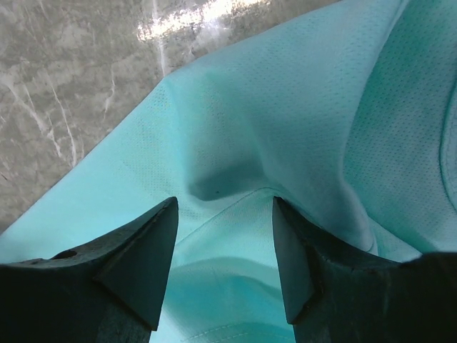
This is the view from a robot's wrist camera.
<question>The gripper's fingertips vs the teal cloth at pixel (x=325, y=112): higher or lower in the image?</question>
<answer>lower</answer>
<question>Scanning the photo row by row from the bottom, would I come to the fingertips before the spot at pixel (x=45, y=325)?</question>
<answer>no</answer>
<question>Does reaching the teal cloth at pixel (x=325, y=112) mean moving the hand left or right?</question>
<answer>right</answer>
